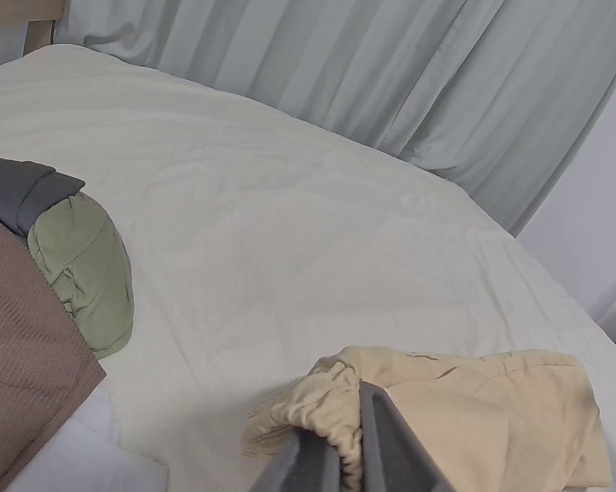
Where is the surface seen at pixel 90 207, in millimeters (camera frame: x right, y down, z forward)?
(-209, -35, 244)

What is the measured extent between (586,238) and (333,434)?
89.14 inches

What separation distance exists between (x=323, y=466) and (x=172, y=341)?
0.203 m

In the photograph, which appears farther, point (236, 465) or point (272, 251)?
point (272, 251)

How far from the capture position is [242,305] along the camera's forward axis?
0.917 ft

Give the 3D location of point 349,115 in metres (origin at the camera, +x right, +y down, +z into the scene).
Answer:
(0.173, -0.573, 1.188)

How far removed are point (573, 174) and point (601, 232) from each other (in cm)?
44.3

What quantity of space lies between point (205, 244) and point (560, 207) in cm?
221.7

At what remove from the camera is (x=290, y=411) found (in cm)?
7.0

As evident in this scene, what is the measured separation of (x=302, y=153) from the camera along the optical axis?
73.2 cm

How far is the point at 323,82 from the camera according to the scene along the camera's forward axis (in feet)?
3.466

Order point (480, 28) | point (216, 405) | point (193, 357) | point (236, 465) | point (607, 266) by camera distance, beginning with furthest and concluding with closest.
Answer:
point (607, 266) > point (480, 28) > point (193, 357) > point (216, 405) > point (236, 465)

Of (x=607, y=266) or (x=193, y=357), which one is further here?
(x=607, y=266)

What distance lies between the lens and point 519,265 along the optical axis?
80.3 cm

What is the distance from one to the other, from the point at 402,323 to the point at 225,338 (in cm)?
21.8

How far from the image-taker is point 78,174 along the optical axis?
31.0 centimetres

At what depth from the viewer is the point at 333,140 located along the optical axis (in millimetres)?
1014

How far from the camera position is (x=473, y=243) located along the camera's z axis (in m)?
0.753

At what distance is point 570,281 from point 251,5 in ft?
7.732

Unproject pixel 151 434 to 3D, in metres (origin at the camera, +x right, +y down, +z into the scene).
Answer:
(-0.105, 0.123, 0.161)

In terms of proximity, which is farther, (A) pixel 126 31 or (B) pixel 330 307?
(A) pixel 126 31

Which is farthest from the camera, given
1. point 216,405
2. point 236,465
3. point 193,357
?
point 193,357

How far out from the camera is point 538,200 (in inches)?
64.32
